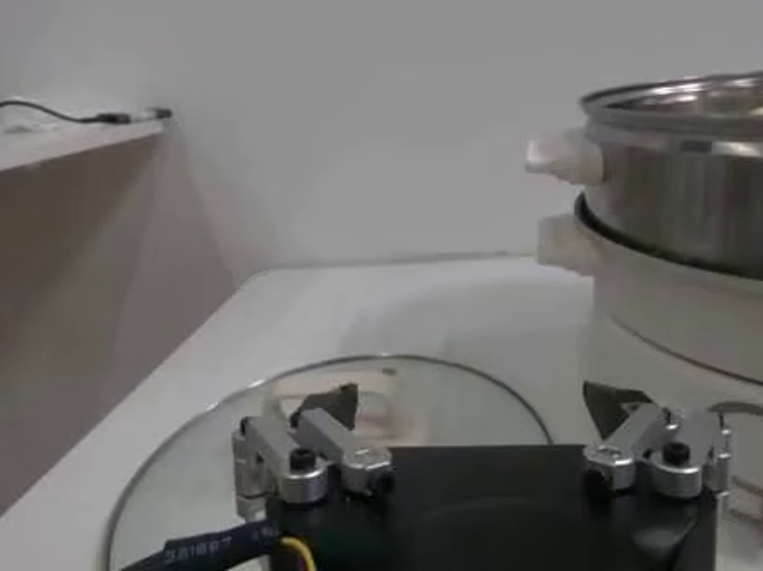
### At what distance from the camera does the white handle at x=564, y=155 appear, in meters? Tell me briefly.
The white handle at x=564, y=155 lies at roughly 0.334 m from the camera.

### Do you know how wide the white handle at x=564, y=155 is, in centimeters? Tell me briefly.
Measured across, the white handle at x=564, y=155 comes to 4.5 cm.

